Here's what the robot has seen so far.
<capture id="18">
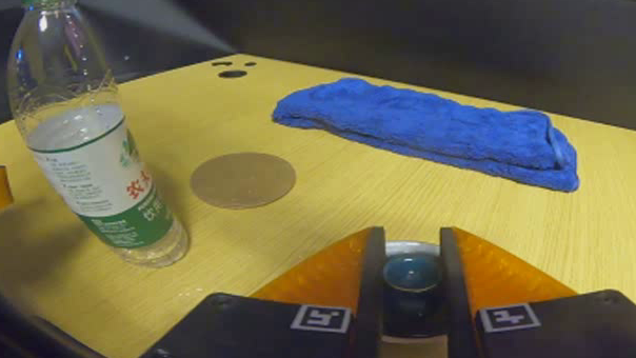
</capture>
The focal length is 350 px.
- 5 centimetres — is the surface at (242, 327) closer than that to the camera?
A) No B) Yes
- A)
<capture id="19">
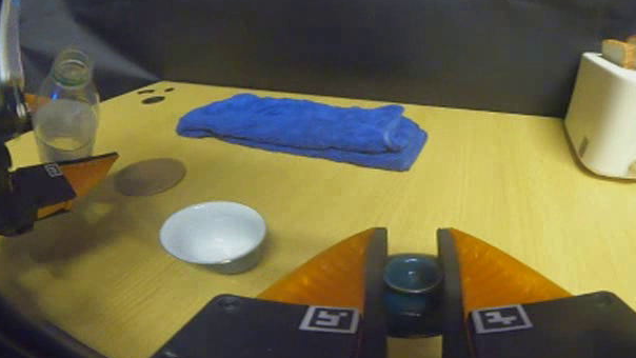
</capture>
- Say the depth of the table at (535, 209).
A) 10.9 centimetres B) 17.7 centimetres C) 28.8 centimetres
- C)
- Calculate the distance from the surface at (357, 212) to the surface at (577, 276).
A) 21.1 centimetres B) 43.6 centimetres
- A)
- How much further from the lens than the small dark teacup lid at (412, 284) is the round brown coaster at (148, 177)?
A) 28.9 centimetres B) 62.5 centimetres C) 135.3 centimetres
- A)
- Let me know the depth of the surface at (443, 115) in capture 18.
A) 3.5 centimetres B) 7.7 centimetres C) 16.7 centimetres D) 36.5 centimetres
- D)
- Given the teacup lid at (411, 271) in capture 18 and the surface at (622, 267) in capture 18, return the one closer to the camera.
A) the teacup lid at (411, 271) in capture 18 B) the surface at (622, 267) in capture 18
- A)
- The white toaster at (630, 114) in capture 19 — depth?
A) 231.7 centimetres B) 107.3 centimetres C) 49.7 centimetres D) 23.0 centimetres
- D)
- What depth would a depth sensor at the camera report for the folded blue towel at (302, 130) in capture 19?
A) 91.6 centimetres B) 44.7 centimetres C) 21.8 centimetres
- B)
